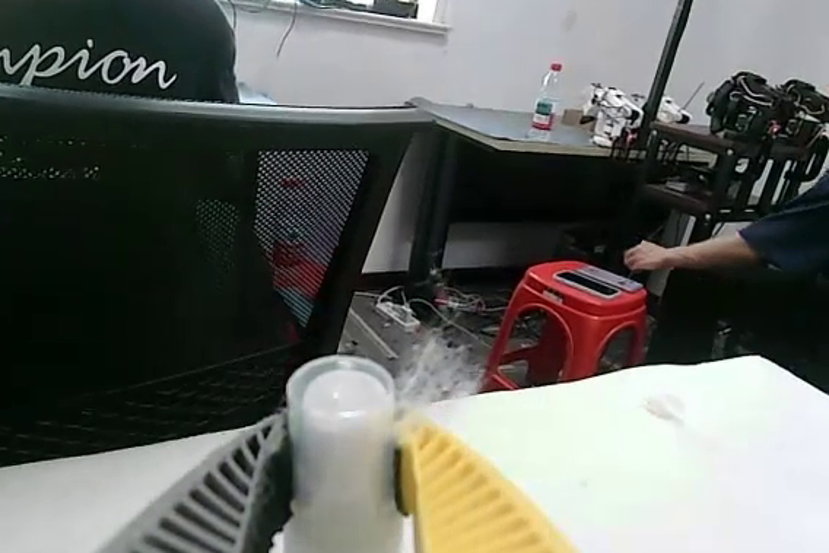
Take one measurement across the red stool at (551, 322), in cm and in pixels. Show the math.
True size: about 34.1 cm
Opposite edges: (500, 330), (645, 308)
Size in pixels = sqrt((645 - 500)^2 + (330 - 308)^2) = 147 px
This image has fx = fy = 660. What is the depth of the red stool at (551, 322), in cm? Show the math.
Depth = focal length * true size / size in pixels = 660 * 34.1 / 147 = 153.1 cm
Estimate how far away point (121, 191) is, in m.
0.47
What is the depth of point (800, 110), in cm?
153.7
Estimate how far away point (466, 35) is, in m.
2.08
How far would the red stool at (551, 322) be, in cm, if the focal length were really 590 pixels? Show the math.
Depth = focal length * true size / size in pixels = 590 * 34.1 / 147 = 136.9 cm
